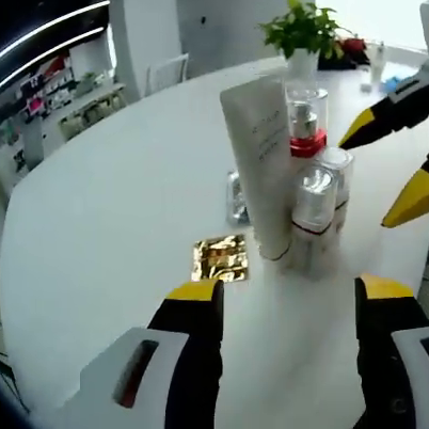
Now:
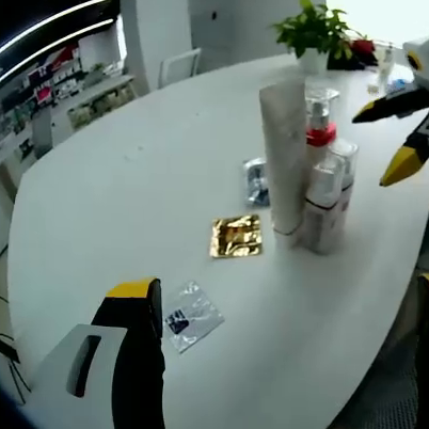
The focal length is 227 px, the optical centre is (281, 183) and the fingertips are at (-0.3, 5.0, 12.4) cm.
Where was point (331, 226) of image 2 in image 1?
[322, 251]
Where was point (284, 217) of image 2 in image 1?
[268, 240]
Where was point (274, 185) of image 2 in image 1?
[253, 203]
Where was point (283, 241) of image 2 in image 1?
[270, 266]
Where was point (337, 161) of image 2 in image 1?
[329, 176]
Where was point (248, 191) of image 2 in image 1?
[233, 207]
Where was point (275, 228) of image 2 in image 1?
[261, 252]
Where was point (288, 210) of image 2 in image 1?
[272, 233]
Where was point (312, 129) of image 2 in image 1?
[297, 138]
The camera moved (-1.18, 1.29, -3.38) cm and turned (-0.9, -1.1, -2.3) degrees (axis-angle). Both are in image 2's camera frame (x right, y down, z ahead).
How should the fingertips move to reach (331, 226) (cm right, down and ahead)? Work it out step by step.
In image 1: (322, 251)
Lens distortion: small
Corrected for the turn = (322, 251) rotated by (0.9, 1.1, 2.3) degrees = (324, 249)
Disparity in y = 249 − 226 = 23 px
Pixels from centre = 249 − 183 = 66 px
Depth = (focal length × move down − pixels from centre × move ahead) ÷ disparity = (227 × 1.29 − 66 × (-3.38)) ÷ 23 = (292.83 − (-223.08)) ÷ 23 = 515.91 ÷ 23 = 22.4 cm
Right of the camera ≈ 5.0 cm
Down from the camera ≈ 4.4 cm
From the fingertips = (right, down, depth) − fingertips = (5.0, 4.4, 22.4) − (-0.3, 5.0, 12.4) = (5.3, -0.6, 10.0) cm
If I closed now, would that point be between the fingertips? no
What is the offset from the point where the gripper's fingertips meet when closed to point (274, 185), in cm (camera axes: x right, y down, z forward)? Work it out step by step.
In image 1: (253, 203)
Lens distortion: small
Corrected for the turn = (253, 203) rotated by (0.9, 1.1, 2.3) degrees = (257, 198)
Disparity in x = 257 − 274 = -17 px
Pixels from centre = 257 − 281 = -24 px
Depth = (focal length × move right − pixels from centre × move ahead) ÷ disparity = (227 × (-1.18) − (-24) × (-3.38)) ÷ (-17) = (-267.86 − 81.12) ÷ (-17) = -348.98 ÷ (-17) = 20.5 cm
Right of the camera = (x − centre x) × depth ÷ focal length = (274 − 281) × 20.5 ÷ 227 = -0.6 cm
Down from the camera = (y − centre y) × depth ÷ focal length = (185 − 183) × 20.5 ÷ 227 = 0.2 cm
From the fingertips = (right, down, depth) − fingertips = (-0.6, 0.2, 20.5) − (-0.3, 5.0, 12.4) = (-0.3, -4.8, 8.1) cm
If I closed now, would that point be between the fingertips? no
